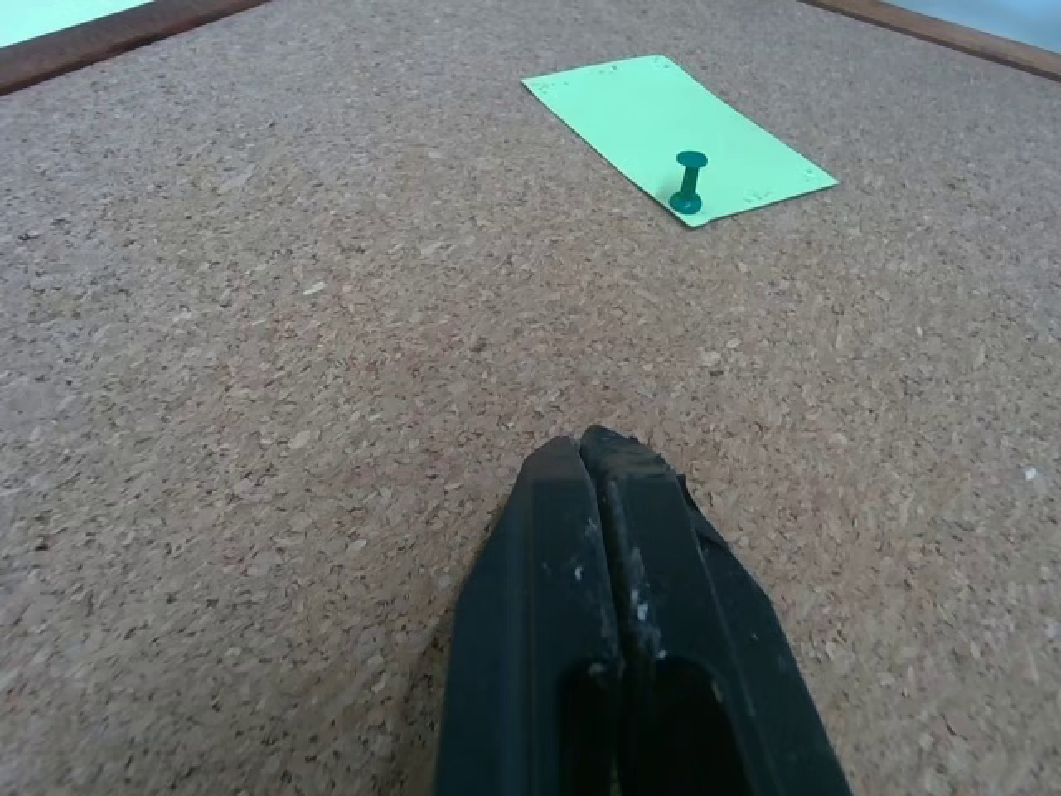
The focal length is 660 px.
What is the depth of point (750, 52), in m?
0.215
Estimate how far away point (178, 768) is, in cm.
7.7
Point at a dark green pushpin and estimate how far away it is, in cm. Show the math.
Pixel: (687, 179)
Opposite edges: (684, 212), (693, 151)
Size in the image = sqrt((693 - 684)**2 + (212 - 151)**2) = 62 px
Real size ~ 1.3 cm
Depth = focal length * real size / size in the image = 660 * 1.3 / 62 = 13.8 cm
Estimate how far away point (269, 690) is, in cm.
8.3
